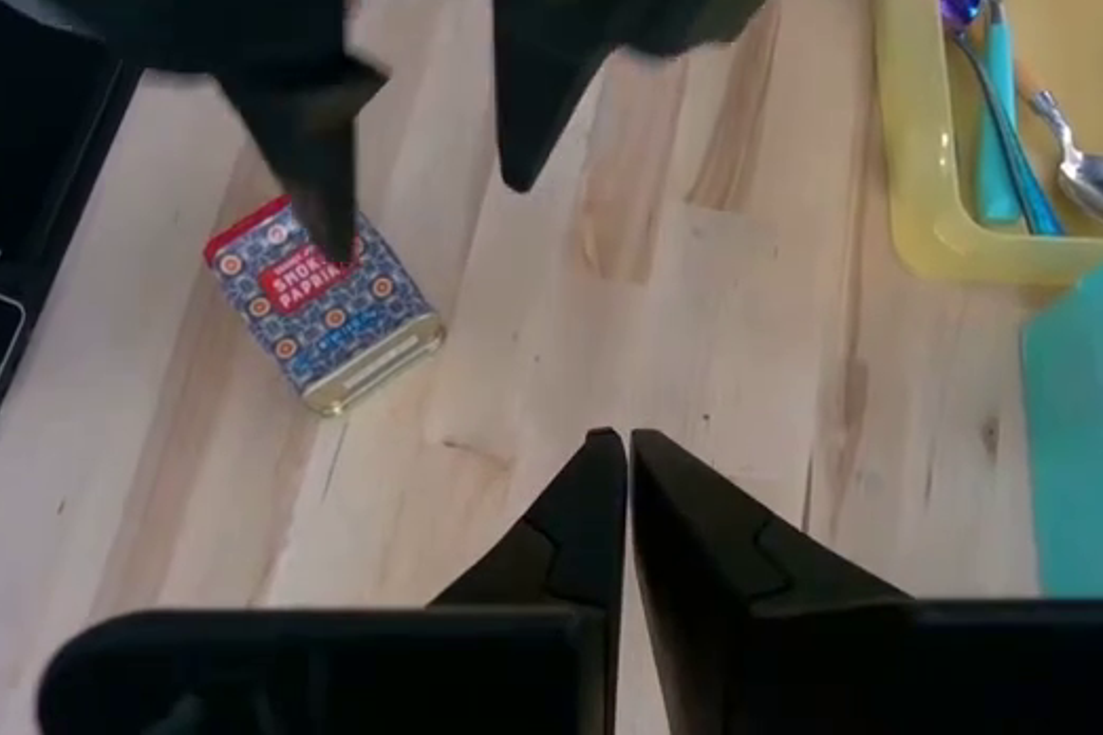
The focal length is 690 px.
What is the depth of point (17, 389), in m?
0.306
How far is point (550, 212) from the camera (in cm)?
33.9
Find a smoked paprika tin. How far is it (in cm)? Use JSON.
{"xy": [341, 319], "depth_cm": 27.7}
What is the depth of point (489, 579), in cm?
6.4
